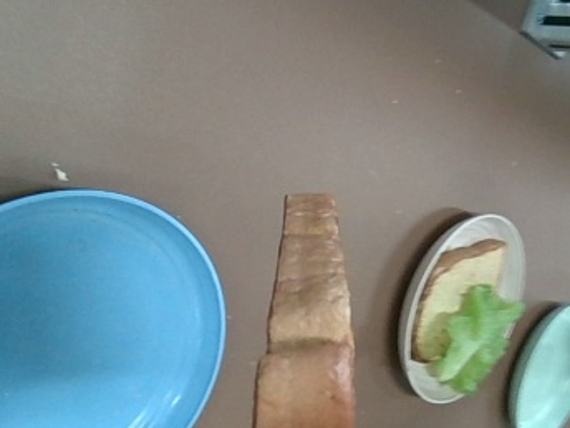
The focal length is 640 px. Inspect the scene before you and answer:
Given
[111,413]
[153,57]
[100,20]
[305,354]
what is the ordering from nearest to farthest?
1. [305,354]
2. [100,20]
3. [153,57]
4. [111,413]

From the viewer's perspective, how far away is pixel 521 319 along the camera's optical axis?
2.487ft

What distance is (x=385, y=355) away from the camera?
23.27 inches

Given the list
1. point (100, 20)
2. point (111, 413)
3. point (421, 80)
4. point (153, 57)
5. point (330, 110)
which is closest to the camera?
point (100, 20)

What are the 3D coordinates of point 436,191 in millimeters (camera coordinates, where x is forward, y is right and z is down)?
(584, 141, -21)

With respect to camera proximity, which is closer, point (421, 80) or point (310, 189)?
point (310, 189)

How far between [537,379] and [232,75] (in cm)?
62.7

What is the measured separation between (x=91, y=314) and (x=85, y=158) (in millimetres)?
90

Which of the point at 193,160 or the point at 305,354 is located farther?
the point at 193,160

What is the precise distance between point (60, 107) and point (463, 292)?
41.1 centimetres

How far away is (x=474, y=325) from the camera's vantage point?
59.5 cm

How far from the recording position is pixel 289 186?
1.530 ft

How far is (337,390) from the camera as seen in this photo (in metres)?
0.126

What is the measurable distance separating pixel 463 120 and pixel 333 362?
0.496m

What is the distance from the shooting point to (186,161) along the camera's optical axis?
40.6cm

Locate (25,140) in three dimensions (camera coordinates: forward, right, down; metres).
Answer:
(0.343, -0.131, -0.037)

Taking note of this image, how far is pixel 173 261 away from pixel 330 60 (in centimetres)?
18.3

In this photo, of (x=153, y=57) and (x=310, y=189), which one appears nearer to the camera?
(x=153, y=57)

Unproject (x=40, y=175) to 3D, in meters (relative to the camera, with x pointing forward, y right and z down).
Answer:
(0.352, -0.127, -0.020)

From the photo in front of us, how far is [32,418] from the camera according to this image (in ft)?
1.222

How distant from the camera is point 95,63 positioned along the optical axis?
1.168ft

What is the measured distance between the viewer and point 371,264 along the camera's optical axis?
548mm

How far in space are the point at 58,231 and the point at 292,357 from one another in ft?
0.839
